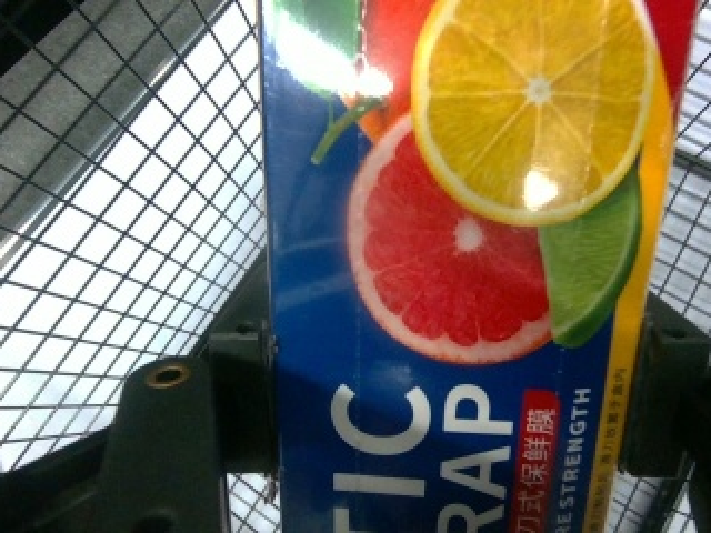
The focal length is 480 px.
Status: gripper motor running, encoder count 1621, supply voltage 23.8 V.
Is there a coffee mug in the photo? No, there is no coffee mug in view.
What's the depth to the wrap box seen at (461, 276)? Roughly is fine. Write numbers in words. six centimetres
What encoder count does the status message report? The reported encoder count is 1621.
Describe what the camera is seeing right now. A mostly blue box printed with citrus fruit slices and the word WRAP stands upright in the middle of the view, between dark gripper parts on either side. Behind it is a dark wire mesh with bright, pale areas showing through.
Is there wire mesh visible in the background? Yes, a dark wire mesh is visible in the background.
